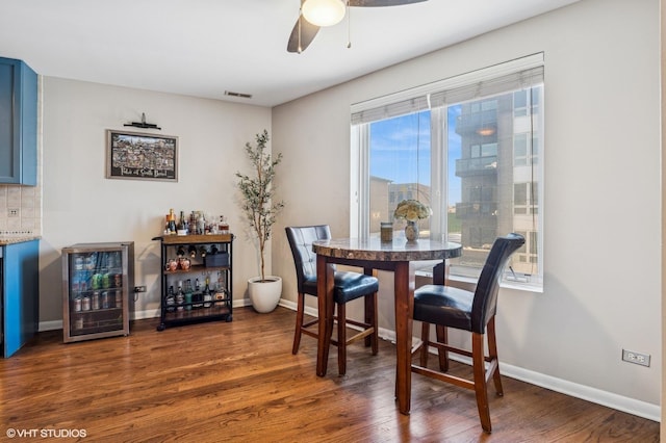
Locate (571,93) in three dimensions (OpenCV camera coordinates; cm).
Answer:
(144, -77, 223)

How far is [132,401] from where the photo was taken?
84.9 inches

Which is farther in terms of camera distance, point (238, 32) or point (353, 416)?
point (238, 32)

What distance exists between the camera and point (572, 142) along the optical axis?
87.8 inches

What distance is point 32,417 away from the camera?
1982 millimetres

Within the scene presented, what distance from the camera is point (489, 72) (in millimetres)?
2582

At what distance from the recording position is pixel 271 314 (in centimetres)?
409

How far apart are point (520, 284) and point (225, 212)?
3199 millimetres

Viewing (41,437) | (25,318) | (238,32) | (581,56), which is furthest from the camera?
(25,318)

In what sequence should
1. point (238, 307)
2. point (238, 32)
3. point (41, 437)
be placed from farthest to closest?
point (238, 307)
point (238, 32)
point (41, 437)

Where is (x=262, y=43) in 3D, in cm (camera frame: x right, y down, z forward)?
(-53, -136, 281)

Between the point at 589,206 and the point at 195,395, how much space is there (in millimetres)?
2595

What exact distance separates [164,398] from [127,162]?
2.61 metres

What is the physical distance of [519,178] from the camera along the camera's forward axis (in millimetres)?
2514

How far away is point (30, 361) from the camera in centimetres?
276

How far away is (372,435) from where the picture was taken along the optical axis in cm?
183

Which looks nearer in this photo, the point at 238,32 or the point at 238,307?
the point at 238,32

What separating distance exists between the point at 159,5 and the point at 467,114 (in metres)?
2.23

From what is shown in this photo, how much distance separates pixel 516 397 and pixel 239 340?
216 cm

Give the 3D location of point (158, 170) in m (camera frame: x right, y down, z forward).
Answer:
(-1.88, -0.56, 4.00)

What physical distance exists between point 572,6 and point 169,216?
3.74 metres

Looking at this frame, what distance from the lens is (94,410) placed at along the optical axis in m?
2.06

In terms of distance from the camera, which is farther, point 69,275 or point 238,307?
point 238,307
